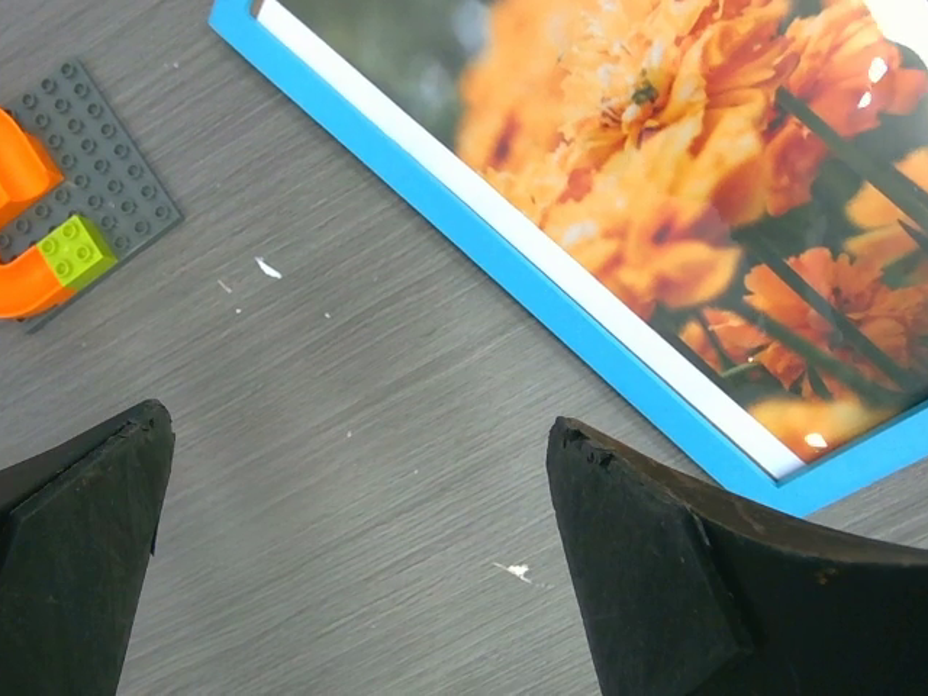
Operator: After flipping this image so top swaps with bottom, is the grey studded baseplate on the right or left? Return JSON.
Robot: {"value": "left"}
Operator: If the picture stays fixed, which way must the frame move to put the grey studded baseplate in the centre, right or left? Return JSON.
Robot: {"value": "left"}
